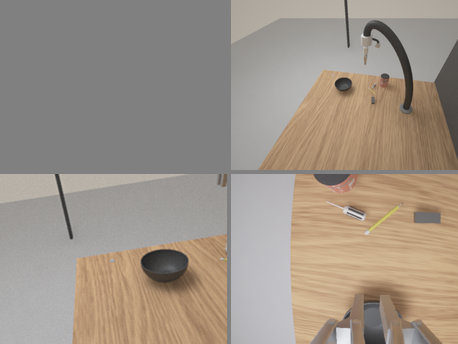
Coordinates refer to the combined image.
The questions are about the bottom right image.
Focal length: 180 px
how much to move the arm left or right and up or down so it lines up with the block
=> Before approaching the block, the arm must first move 139 millimeters to the right and 82 millimeters up.
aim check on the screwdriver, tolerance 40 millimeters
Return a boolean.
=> false
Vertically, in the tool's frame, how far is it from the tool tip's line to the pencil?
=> Viewed through the wrist-mounted camera, the pencil is displaced vertically from the gripper's boresight by 74 millimeters up.
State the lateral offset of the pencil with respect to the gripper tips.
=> The TCP must translate sideways to align with the pencil, by 38 millimeters to the right.
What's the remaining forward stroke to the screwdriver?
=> The forward offset of the screwdriver from the gripper's fingertips along the gripper's pointing direction is 258 millimeters.
